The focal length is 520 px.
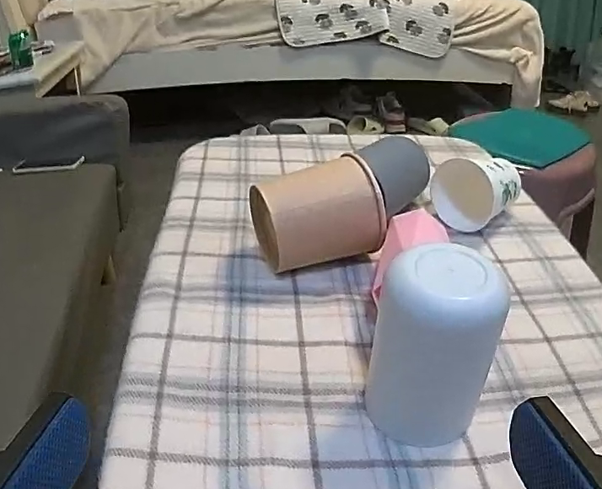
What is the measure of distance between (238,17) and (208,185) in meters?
1.40

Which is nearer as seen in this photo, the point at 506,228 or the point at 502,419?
the point at 502,419

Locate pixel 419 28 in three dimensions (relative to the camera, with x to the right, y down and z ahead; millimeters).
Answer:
(439, -802, 1775)

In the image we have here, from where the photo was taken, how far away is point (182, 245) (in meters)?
0.46

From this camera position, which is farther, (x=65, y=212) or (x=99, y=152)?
(x=99, y=152)

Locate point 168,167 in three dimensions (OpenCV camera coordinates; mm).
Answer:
(-461, -269, 1754)

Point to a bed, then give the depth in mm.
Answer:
(283, 30), 1746 mm

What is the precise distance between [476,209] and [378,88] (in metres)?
1.80

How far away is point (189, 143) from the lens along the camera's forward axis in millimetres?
1931

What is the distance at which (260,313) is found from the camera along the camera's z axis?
0.38m

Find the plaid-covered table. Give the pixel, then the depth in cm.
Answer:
[283,469], 26.8 cm

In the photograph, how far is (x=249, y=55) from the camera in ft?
5.85

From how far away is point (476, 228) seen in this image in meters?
0.47

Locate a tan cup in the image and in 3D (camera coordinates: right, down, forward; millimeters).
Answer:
(317, 224), at (12, -15, 390)

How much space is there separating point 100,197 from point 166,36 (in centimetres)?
98.9

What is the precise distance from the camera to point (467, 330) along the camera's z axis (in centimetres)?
23.8

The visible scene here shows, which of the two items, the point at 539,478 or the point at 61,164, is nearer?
the point at 539,478

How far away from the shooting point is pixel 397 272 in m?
0.26

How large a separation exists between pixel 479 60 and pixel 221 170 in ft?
5.39

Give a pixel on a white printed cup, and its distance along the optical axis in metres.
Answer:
(473, 192), 0.468 metres

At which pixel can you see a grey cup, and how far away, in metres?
(397, 169), 0.469 metres

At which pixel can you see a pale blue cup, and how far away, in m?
(435, 342), 0.242 m

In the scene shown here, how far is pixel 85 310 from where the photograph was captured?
0.80 metres
